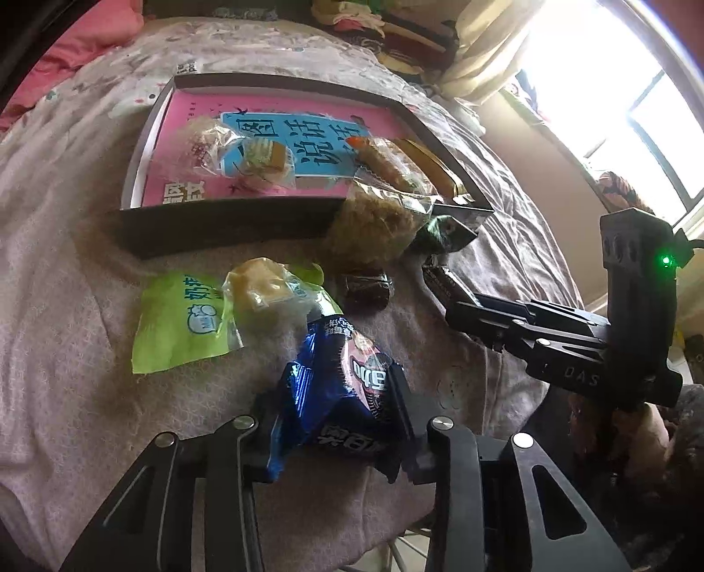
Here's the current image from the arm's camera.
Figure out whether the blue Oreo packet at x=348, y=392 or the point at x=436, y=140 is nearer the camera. The blue Oreo packet at x=348, y=392.
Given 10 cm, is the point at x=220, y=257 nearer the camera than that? No.
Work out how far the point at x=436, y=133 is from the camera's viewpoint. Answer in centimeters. Around 37.7 cm.
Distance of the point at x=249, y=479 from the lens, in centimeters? Around 6.0 cm.
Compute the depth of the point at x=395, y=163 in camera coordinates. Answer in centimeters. Around 20.8 cm.
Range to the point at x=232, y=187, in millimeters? Around 162 mm.
